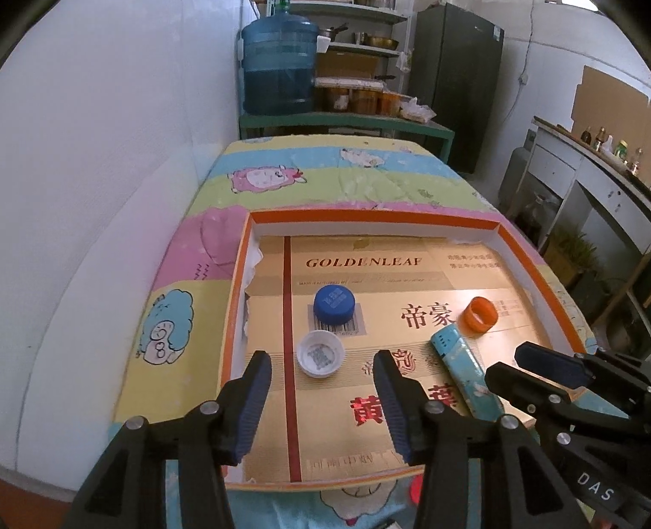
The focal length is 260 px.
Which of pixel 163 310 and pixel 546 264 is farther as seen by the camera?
pixel 546 264

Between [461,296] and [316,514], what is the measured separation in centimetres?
20.7

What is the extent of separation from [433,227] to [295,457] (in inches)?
10.20

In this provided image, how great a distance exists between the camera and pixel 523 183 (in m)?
1.110

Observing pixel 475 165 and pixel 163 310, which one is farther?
pixel 475 165

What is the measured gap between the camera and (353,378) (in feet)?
0.519

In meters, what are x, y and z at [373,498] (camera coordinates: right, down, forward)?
(0.027, 0.127, 0.099)

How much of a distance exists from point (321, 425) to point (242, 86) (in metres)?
0.972

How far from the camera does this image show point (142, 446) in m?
0.048

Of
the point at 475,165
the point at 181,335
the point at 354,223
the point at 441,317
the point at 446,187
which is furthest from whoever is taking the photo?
the point at 475,165

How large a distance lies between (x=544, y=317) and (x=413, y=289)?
0.514 ft

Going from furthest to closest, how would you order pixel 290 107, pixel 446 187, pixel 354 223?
1. pixel 290 107
2. pixel 446 187
3. pixel 354 223

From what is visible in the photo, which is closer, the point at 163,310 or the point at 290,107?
the point at 163,310

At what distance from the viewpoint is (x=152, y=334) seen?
170mm

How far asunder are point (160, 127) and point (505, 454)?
37.8 centimetres

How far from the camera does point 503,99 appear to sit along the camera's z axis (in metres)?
1.478

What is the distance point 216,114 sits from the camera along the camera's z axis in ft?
1.558

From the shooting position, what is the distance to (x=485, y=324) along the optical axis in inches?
7.18

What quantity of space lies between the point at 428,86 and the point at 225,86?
1.621 m

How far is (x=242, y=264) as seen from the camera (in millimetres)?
204

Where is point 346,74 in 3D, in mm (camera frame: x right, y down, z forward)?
(80, -742, 824)

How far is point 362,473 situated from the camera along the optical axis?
0.371 ft

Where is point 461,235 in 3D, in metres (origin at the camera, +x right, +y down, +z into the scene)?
(0.162, -0.037, 0.283)
